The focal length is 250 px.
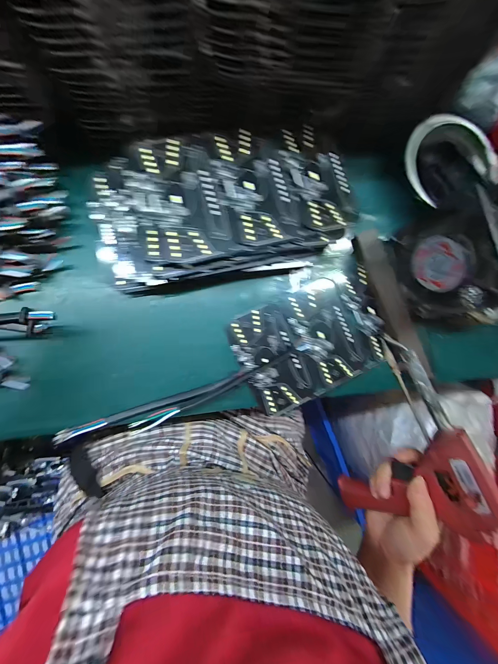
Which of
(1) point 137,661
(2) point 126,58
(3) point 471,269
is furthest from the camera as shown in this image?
(3) point 471,269

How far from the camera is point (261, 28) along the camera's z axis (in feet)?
0.713

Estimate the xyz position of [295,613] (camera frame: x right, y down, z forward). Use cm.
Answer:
(3.1, 19.0, 17.0)

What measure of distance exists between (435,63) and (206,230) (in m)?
0.290

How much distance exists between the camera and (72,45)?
20.7cm

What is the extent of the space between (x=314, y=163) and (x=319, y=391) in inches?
10.70

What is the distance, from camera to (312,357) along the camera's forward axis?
0.320m

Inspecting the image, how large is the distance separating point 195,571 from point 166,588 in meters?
0.021

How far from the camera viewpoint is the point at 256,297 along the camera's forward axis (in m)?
0.313

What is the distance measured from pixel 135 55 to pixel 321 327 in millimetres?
323

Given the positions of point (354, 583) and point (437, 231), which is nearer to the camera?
point (354, 583)

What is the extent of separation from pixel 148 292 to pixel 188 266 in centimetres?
7.3

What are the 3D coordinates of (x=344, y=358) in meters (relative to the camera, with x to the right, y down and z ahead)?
(0.123, 0.034, 0.327)

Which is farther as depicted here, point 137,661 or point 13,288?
point 13,288

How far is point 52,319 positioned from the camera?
280 mm

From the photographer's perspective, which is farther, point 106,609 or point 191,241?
point 191,241

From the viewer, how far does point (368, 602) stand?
20.0 cm

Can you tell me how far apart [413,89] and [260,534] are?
47.2 centimetres

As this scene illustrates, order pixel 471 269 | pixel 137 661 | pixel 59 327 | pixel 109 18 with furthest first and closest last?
pixel 59 327, pixel 471 269, pixel 109 18, pixel 137 661

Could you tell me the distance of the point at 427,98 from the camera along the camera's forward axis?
292 mm

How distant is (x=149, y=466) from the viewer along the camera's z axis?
31.4 cm

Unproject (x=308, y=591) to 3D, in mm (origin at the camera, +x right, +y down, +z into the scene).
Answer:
(42, 186, 181)

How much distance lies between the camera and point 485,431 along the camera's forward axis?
0.688 meters
